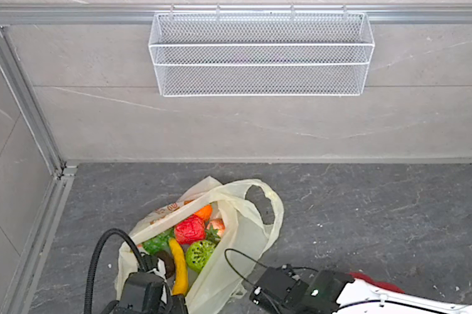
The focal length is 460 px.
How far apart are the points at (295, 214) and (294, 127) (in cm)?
22.9
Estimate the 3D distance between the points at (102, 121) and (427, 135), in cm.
83.8
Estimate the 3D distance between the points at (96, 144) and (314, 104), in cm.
58.5
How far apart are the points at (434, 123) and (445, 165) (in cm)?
13.3
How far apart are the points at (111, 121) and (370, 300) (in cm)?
84.5
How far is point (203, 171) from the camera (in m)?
1.213
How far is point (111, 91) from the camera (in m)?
1.088
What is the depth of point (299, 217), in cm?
111.8
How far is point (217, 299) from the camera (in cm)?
92.6
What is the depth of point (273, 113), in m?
1.143
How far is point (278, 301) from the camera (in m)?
0.671
